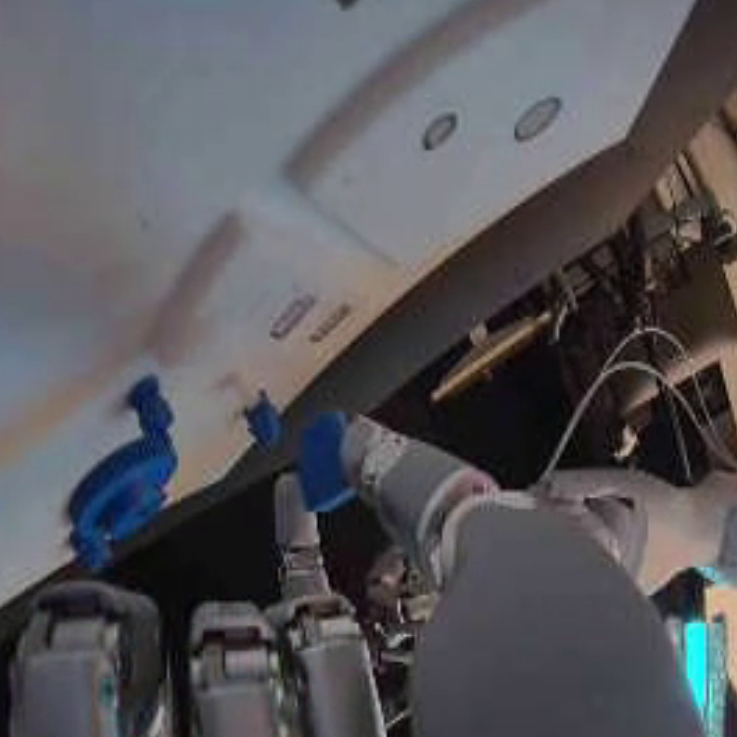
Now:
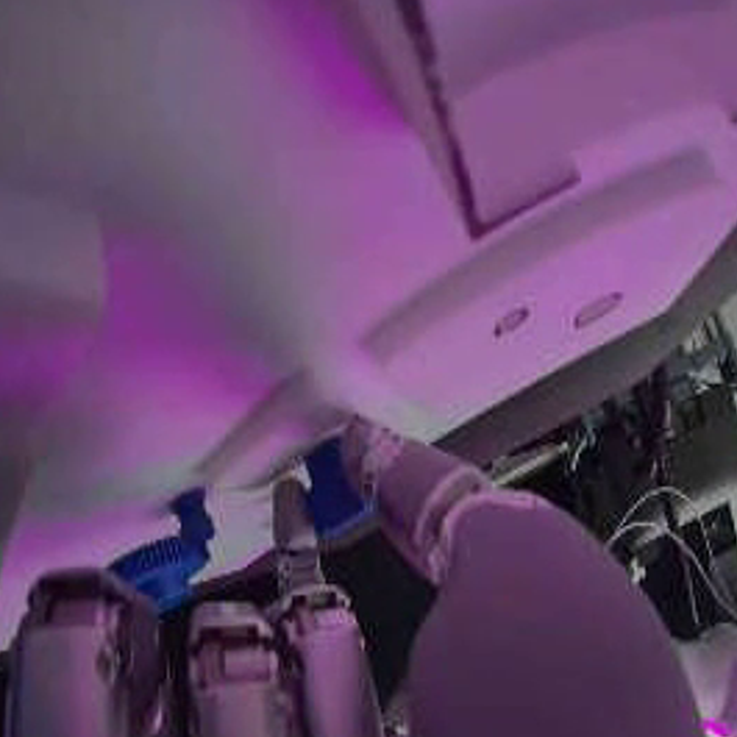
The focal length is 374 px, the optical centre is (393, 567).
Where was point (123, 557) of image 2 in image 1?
[92, 470]
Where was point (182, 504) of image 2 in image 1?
[138, 396]
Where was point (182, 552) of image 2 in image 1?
[149, 452]
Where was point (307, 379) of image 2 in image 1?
[236, 228]
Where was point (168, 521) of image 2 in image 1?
[128, 418]
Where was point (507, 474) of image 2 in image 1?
[490, 352]
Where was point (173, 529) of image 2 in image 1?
[137, 430]
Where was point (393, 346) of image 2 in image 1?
[314, 169]
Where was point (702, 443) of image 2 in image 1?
[687, 302]
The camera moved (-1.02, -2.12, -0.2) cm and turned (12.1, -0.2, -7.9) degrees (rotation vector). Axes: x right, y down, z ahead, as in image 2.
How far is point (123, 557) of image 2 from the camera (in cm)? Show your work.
In image 1: (92, 470)
Lens distortion: too large to triangulate
Depth ~ 14.2 cm
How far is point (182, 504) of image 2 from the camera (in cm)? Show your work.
In image 1: (138, 396)
Lens distortion: too large to triangulate
Depth ~ 12.9 cm
